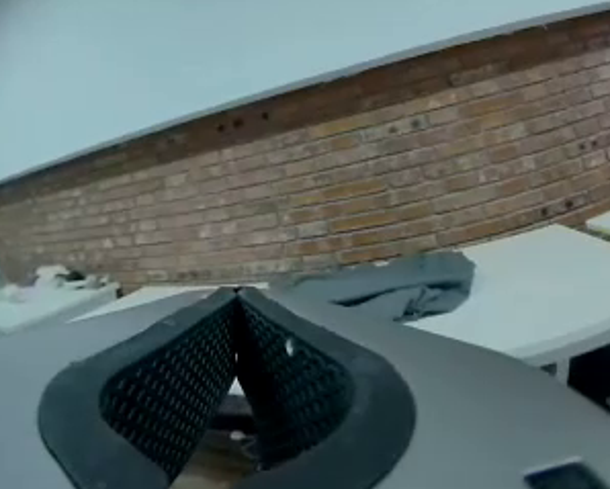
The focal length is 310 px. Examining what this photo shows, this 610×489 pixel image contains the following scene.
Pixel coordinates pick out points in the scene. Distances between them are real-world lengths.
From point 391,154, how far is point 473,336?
2.285 feet

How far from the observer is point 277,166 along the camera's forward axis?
1.147 m

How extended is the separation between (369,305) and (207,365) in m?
0.651

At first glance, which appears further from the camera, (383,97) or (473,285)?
(383,97)

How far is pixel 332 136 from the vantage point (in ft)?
3.564

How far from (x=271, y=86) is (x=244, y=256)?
0.669 m

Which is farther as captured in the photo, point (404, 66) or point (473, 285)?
point (404, 66)

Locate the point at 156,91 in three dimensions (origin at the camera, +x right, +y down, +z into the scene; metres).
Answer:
(-0.582, -0.588, 1.015)

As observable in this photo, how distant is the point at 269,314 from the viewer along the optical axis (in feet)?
0.327

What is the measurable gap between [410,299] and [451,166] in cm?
59.8

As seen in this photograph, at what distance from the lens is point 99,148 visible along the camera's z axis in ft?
3.815

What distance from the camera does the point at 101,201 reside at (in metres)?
1.338

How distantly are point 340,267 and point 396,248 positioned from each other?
0.680ft

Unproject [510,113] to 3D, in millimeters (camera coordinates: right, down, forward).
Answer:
(750, -403, 968)

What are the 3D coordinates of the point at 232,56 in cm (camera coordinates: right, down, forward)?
(-24.4, -66.4, 93.7)

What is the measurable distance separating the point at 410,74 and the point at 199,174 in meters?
0.915

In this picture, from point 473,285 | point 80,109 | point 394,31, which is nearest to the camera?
point 473,285

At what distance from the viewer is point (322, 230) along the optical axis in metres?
1.172

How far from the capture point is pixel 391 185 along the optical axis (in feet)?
3.592

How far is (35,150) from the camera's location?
3.966ft

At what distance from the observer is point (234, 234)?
4.059 feet

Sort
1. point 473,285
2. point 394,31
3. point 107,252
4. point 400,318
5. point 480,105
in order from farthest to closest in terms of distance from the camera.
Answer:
point 107,252 → point 480,105 → point 394,31 → point 473,285 → point 400,318

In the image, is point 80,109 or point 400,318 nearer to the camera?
point 400,318
